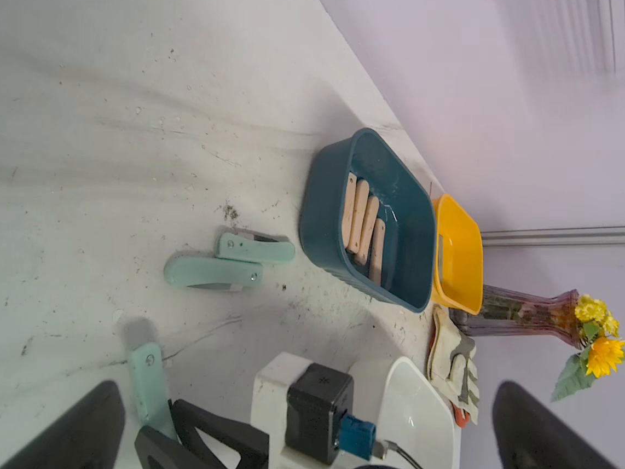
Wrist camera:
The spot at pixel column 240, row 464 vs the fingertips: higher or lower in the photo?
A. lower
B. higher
A. lower
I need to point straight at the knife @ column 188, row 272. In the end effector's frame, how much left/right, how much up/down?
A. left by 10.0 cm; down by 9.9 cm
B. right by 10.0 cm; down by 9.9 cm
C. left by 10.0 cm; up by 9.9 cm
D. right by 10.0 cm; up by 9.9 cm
A. left by 10.0 cm; down by 9.9 cm
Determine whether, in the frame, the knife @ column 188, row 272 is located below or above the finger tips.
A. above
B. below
A. above
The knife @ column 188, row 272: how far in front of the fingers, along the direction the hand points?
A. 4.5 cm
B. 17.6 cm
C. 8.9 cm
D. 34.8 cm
B. 17.6 cm
